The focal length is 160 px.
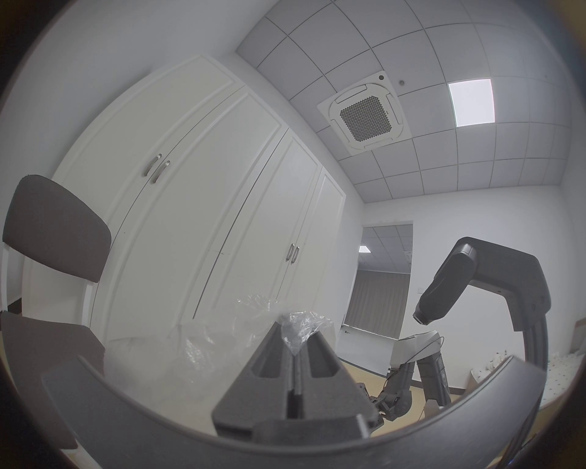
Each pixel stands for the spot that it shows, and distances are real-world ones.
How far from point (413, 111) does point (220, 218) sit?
7.238ft

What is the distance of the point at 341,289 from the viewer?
2.389 metres

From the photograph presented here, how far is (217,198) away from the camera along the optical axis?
2.121ft

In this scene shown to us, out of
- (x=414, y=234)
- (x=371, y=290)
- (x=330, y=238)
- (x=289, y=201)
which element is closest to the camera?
(x=289, y=201)

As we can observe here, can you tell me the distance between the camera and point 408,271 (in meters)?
5.220

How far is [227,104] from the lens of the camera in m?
0.656

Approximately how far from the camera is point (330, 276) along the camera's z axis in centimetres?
215.5

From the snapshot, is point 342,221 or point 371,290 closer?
point 342,221

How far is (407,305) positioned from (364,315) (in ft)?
16.403

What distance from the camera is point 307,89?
1496 mm

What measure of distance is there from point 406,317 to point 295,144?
8.108 feet

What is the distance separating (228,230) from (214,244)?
86mm

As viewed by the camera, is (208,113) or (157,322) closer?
(157,322)

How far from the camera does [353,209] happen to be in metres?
2.747

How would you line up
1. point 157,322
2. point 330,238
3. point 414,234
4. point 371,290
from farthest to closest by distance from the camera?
point 371,290 → point 414,234 → point 330,238 → point 157,322

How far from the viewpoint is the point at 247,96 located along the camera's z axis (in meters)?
0.734

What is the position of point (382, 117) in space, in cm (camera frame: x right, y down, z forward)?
(105.9, -139.1, 144.5)

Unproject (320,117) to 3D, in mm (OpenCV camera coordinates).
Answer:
(372, -1587, 1818)

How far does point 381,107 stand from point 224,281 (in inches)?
87.20

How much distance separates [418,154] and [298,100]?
178.1 centimetres

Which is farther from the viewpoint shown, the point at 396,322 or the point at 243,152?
the point at 396,322

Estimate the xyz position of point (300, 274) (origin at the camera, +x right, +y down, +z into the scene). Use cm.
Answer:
(4.9, 24.8, 98.3)

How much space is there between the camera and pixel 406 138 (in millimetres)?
1562
